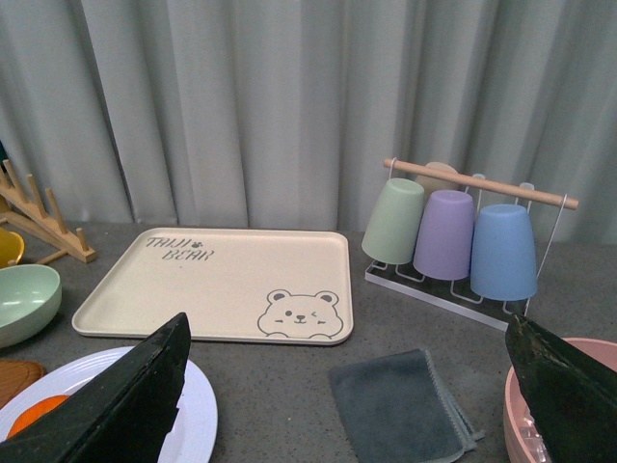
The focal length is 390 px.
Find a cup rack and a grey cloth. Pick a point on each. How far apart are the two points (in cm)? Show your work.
Cup rack: at (453, 296), depth ~ 55.3 cm
Grey cloth: at (399, 414), depth ~ 39.2 cm
Offset across the image ~ 15.0 cm
Depth offset = 55.3 - 39.2 = 16.1 cm
Total distance = sqrt(offset across the image**2 + depth offset**2) = sqrt(15.0**2 + 16.1**2) = 22.0 cm
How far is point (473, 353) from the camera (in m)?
0.473
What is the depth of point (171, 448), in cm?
35.5
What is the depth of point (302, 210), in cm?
72.2
